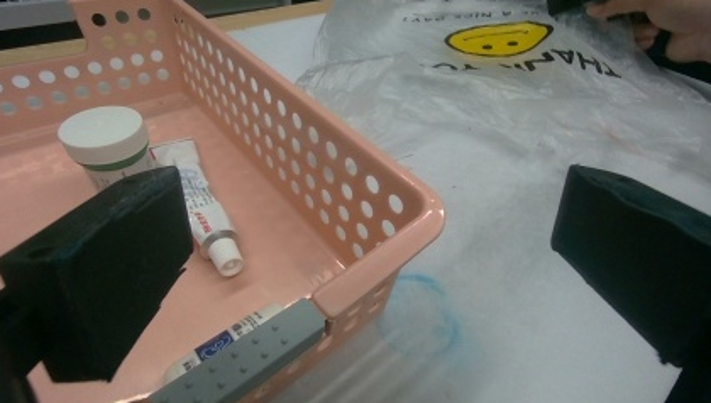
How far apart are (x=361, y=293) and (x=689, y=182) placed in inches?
13.21

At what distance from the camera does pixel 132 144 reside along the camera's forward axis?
0.197m

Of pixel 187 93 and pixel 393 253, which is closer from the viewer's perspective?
pixel 393 253

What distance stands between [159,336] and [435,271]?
0.497ft

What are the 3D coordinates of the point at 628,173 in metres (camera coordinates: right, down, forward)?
(0.226, -0.023, 0.302)

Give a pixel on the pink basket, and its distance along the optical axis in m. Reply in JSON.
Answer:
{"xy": [368, 209], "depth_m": 0.175}

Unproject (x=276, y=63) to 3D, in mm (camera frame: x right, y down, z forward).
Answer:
(-82, -144, 383)

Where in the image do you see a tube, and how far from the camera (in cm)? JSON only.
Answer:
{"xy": [202, 215], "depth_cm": 20.7}

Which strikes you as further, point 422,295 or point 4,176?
point 4,176

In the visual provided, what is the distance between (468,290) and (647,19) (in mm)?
435

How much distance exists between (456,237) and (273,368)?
6.66 inches

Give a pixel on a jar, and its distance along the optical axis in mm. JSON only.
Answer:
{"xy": [104, 144], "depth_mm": 187}

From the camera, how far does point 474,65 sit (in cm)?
41.1

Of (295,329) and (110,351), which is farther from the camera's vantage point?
(295,329)

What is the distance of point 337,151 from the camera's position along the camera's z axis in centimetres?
17.7

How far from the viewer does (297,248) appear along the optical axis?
220 millimetres

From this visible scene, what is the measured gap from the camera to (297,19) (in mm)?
473

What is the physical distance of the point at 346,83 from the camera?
1.192 ft

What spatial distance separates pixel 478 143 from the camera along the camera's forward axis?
0.313m

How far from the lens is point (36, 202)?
8.88 inches
